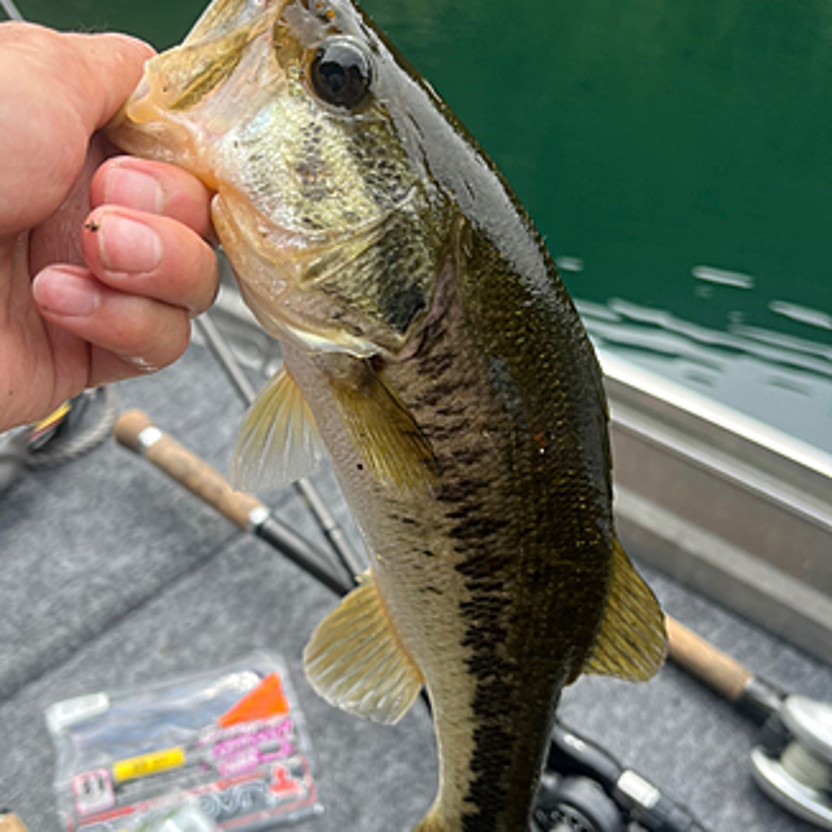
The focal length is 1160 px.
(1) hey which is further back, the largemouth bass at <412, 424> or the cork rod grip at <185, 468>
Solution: Farther: the cork rod grip
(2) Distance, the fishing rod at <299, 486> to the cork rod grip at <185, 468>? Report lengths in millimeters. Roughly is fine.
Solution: Estimated: 86 mm.
